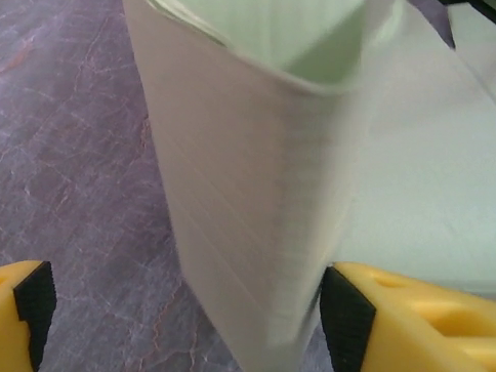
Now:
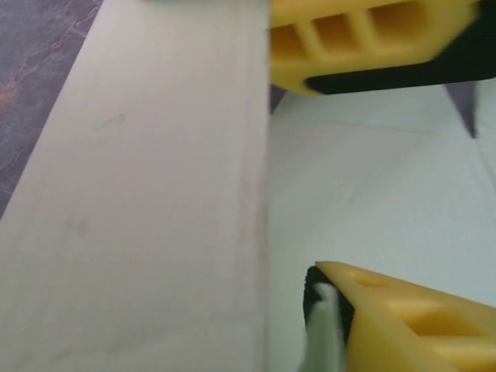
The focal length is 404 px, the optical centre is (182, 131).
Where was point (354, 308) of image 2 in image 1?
on the gripper
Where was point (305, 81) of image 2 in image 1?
moved
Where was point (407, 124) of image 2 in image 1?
out of view
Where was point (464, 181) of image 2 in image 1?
out of view
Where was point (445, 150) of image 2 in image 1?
out of view
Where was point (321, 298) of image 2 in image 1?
on the gripper
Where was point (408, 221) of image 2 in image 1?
out of view
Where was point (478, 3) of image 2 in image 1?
out of view
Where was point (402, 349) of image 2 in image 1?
on the gripper
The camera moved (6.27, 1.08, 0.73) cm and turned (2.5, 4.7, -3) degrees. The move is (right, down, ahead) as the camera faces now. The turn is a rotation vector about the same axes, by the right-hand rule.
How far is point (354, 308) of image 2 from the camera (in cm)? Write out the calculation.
Match in image 1: it moves with the camera, so can't triangulate
Depth ~ 7.0 cm
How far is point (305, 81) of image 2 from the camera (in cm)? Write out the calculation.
Match in image 1: it moved, so can't triangulate
Depth ~ 9.3 cm
